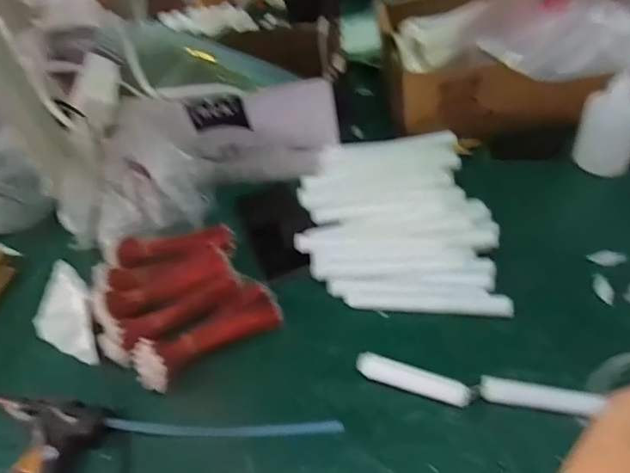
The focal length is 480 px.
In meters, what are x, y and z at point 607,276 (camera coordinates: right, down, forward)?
(0.277, 0.038, 0.464)

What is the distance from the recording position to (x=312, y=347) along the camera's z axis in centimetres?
45.1

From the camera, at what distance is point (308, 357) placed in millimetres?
445

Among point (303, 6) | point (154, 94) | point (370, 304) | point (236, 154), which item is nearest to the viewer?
point (370, 304)

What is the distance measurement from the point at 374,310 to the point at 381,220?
0.10 metres

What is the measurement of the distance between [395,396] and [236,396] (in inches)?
5.52

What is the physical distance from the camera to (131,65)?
545 millimetres

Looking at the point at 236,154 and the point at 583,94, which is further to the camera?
the point at 236,154

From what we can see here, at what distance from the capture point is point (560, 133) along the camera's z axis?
0.57 metres

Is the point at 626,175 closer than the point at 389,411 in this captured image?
No

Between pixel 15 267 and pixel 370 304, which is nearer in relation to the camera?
pixel 370 304

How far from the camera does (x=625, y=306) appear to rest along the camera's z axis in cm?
43.9

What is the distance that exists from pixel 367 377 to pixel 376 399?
0.02 metres

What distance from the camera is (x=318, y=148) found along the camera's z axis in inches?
23.32

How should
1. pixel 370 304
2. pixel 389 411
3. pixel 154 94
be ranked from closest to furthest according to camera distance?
pixel 389 411, pixel 370 304, pixel 154 94

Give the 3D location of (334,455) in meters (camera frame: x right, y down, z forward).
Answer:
(0.016, 0.176, 0.389)

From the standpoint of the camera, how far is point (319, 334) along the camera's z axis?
0.46 metres

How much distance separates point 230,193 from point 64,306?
0.24m

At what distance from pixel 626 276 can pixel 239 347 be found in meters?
0.37

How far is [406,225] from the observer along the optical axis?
20.08 inches

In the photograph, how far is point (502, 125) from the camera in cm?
59.7

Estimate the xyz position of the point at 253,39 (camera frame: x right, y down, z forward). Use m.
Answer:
(-0.088, -0.278, 0.680)

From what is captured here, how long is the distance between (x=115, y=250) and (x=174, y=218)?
0.244ft
